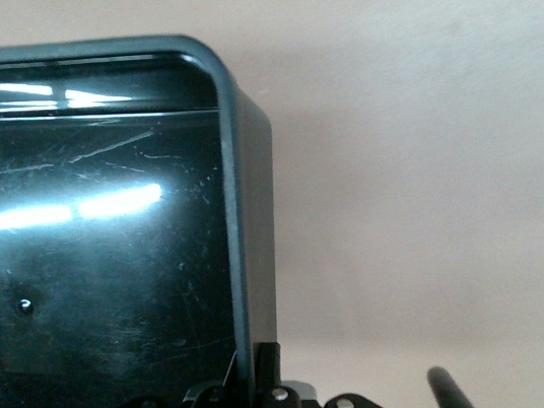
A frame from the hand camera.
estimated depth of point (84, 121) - 7.9 in
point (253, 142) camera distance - 4.9 in
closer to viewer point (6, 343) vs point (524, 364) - Point (6, 343)
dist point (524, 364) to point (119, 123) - 15.4 in
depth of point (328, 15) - 11.7 in
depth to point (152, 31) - 12.6 in
